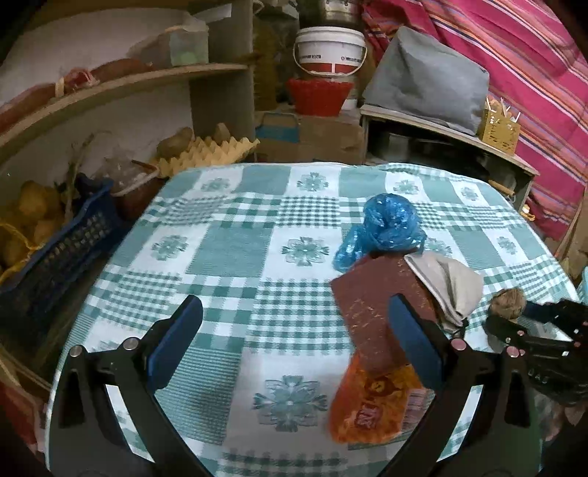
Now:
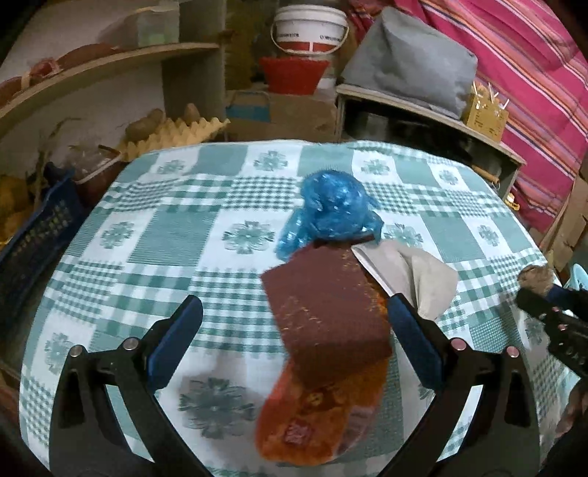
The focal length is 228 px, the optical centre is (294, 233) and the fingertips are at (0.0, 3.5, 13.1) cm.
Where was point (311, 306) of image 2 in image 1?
[376, 306]
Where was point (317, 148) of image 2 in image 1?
[353, 170]
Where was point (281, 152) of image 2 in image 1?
[322, 174]
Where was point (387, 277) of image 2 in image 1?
[432, 281]
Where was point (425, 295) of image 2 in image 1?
[460, 296]
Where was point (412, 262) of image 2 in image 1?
[448, 269]
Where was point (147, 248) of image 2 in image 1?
[205, 261]
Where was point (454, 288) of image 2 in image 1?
[480, 291]
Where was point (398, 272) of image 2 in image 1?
[438, 277]
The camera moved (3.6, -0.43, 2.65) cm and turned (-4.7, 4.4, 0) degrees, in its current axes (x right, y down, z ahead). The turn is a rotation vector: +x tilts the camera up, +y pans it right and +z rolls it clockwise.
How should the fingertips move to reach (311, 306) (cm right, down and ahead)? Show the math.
Match in image 1: (376, 306)
Lens distortion: too large to triangulate
Depth by eye ≈ 13.0 cm
Right of the camera ≈ 1.1 cm
Down from the camera ≈ 4.3 cm
Offset = (right, down, depth) − fingertips = (1.1, 4.3, 13.0) − (0.0, 3.5, 13.1) = (1.1, 0.8, -0.1) cm
Between the fingers? yes
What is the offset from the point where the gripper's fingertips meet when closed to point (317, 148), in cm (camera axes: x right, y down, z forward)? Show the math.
Match in image 1: (353, 170)
Lens distortion: too large to triangulate
Depth by eye ≈ 33.1 cm
Right of the camera ≈ 3.6 cm
Down from the camera ≈ -13.0 cm
Offset = (right, down, depth) − fingertips = (3.6, -13.0, 33.1) − (0.0, 3.5, 13.1) = (3.6, -16.5, 20.0) cm
Between the fingers? no
